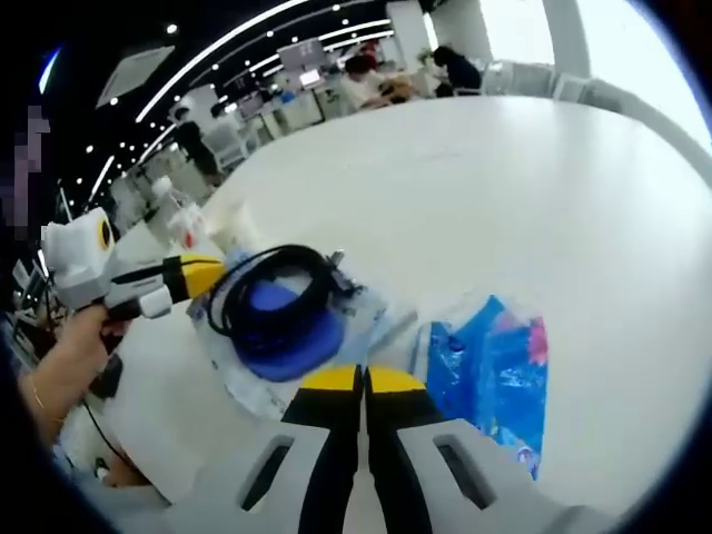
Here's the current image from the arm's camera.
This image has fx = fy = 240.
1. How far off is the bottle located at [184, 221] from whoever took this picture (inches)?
10.2 inches.
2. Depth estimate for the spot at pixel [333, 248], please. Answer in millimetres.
281 millimetres.
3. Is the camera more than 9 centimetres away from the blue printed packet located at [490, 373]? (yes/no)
Yes.
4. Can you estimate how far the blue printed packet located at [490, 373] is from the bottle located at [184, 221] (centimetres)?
37.6 centimetres.
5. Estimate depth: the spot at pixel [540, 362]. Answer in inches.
4.8 inches.
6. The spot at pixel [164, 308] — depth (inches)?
5.7 inches.
